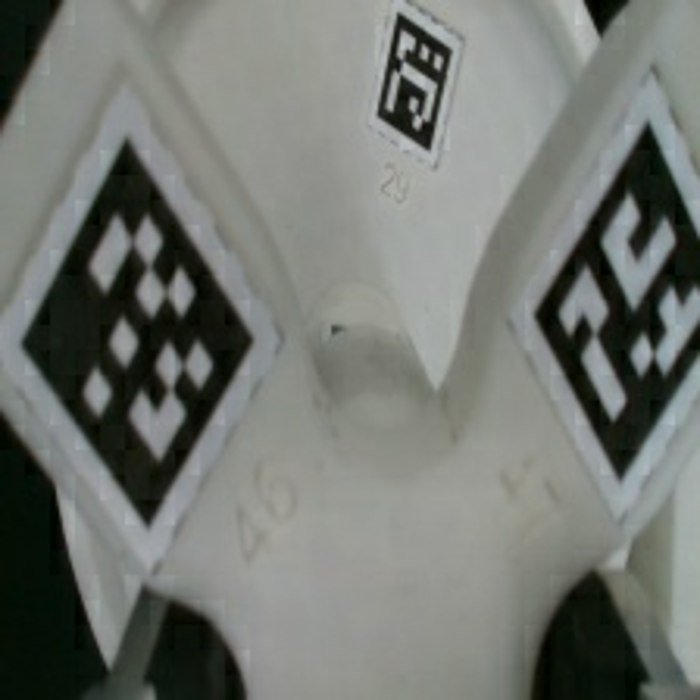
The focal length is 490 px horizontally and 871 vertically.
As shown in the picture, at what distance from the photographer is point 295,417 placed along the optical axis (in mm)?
63

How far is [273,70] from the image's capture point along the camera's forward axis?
0.166m

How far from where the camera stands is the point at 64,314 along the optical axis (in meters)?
0.062

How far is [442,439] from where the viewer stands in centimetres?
6.8

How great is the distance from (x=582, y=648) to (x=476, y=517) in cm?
1.8

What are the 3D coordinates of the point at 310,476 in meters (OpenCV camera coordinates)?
(-0.006, 0.010, 0.065)

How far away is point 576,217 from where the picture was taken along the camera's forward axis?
0.064 metres

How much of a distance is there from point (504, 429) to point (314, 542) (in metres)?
0.027

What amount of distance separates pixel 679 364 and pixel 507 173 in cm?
11.4

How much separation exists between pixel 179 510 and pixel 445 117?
0.432ft

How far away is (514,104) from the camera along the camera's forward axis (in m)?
0.171

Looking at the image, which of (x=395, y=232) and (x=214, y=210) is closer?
(x=214, y=210)

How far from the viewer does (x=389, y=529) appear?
0.066m

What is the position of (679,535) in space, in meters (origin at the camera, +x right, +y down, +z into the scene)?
(0.110, 0.036, 0.167)

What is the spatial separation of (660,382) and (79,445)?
7.7cm

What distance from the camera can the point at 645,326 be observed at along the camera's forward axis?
0.066 metres

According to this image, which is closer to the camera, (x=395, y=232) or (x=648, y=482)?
(x=648, y=482)

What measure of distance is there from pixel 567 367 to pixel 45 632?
19.8 centimetres

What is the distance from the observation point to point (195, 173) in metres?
0.061

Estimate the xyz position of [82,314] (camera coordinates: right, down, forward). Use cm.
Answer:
(-3.4, -0.2, 6.2)

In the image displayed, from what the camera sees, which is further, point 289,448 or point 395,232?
point 395,232
